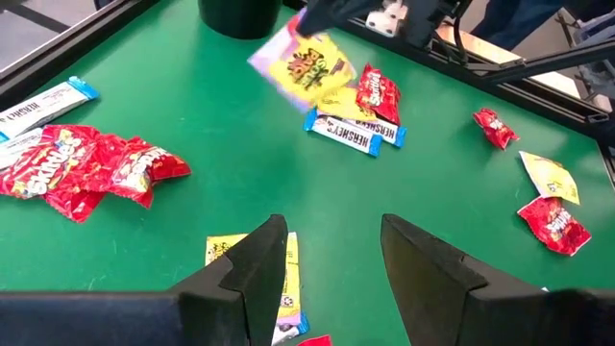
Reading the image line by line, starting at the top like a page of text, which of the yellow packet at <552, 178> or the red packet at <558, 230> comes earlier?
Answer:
The yellow packet
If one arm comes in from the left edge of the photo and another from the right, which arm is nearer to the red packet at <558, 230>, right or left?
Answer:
Right
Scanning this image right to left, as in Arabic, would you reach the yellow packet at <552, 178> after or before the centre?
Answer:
Before
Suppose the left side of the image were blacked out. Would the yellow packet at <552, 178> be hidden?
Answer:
No
